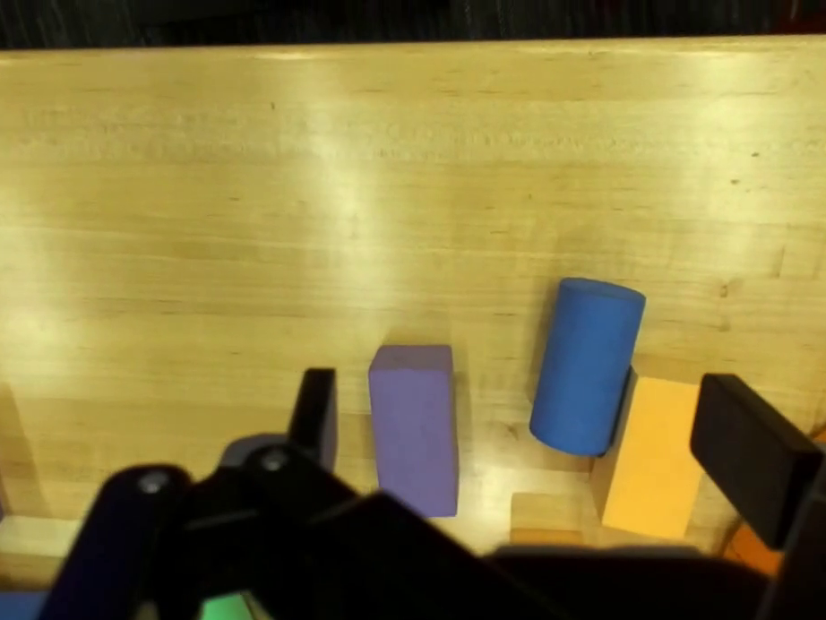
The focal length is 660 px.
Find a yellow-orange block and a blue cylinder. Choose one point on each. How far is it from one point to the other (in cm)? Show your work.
Yellow-orange block: at (646, 476), depth ~ 29.8 cm
Blue cylinder: at (598, 312), depth ~ 28.2 cm
Offset across the image ~ 7.9 cm
Depth offset = 29.8 - 28.2 = 1.6 cm
Straight-line distance = sqrt(offset across the image**2 + depth offset**2) = sqrt(7.9**2 + 1.6**2) = 8.1 cm
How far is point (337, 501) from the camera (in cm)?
10.0
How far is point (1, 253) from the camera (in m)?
0.350
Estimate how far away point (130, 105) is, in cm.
32.0
